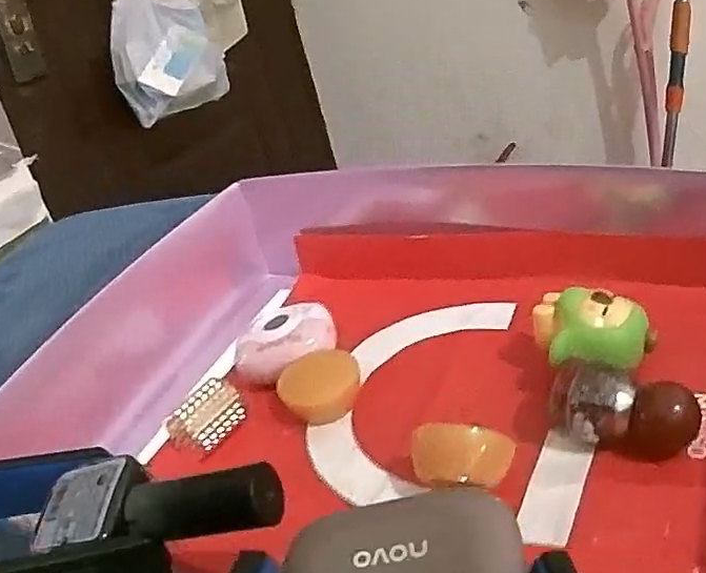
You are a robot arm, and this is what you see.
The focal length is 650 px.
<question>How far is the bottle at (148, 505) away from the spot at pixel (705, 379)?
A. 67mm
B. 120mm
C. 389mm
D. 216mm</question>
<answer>D.</answer>
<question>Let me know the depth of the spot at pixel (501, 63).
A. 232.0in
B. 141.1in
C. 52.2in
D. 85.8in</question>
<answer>C.</answer>
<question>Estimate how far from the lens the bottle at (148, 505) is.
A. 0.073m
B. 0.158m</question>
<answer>B.</answer>
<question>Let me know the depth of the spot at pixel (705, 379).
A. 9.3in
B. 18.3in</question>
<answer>A.</answer>
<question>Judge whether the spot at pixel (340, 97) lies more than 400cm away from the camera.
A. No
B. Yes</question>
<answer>A.</answer>
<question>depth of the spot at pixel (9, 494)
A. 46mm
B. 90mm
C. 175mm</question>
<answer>C.</answer>
